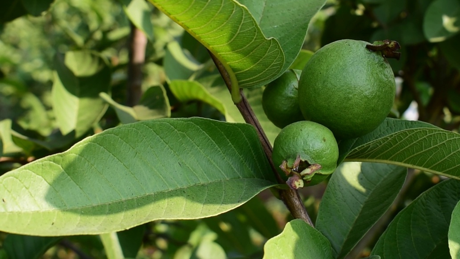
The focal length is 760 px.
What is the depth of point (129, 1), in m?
0.610
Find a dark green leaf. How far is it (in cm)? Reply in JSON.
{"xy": [423, 224], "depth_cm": 42.7}
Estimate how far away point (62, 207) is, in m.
0.344
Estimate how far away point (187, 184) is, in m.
0.369
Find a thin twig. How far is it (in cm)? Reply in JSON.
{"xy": [268, 149], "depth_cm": 40.5}
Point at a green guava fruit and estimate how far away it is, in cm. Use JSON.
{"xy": [349, 87], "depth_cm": 38.2}
